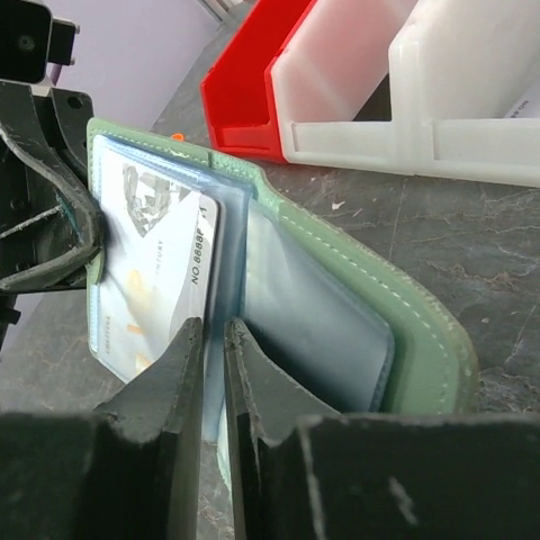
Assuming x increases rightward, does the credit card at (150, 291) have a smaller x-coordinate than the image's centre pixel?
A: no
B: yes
B
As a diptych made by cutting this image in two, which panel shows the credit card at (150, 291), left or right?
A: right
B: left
B
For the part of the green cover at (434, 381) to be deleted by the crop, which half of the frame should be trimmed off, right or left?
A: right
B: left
A
